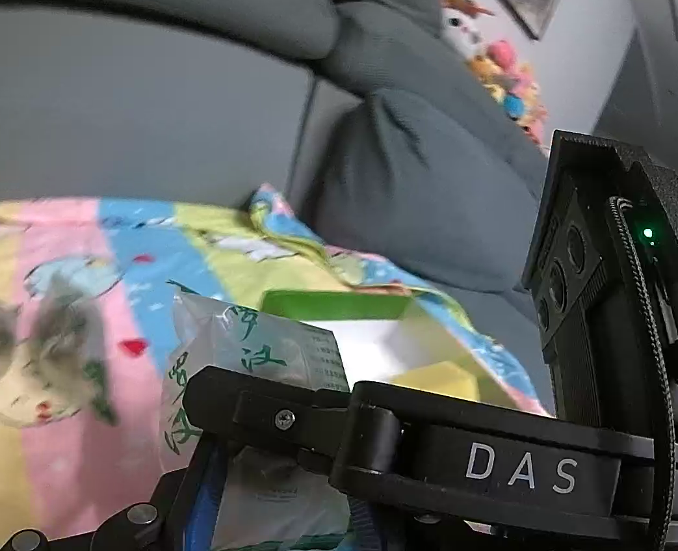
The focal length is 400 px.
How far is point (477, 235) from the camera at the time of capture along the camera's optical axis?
84.2cm

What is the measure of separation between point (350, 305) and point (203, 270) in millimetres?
192

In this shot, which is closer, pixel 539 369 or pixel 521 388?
pixel 521 388

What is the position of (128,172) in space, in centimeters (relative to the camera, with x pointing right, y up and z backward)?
(-31.9, 17.2, -54.9)

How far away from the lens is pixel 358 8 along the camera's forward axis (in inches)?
27.05

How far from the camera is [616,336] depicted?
3.05 inches

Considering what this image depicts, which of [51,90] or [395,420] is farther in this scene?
[51,90]

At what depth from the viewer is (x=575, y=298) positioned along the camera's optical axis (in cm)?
10.2

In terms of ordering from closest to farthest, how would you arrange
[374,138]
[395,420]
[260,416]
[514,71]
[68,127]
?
[395,420]
[260,416]
[68,127]
[374,138]
[514,71]

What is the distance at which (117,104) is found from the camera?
0.50m

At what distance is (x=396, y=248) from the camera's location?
2.430 feet

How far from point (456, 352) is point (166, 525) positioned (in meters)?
0.38

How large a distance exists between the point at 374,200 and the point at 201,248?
32.1 cm

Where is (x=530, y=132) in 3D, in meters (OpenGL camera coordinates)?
(0.765, 0.582, -1.394)

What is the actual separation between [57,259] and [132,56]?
34.0 centimetres

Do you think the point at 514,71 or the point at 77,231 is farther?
the point at 514,71

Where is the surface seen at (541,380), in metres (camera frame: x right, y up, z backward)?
(0.399, -0.186, -0.692)

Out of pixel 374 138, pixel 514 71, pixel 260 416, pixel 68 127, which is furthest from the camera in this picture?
pixel 514 71

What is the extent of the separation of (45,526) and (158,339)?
20.0 cm

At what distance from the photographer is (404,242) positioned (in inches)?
29.16

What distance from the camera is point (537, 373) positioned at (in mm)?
713

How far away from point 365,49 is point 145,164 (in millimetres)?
463

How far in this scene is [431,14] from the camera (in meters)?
0.82
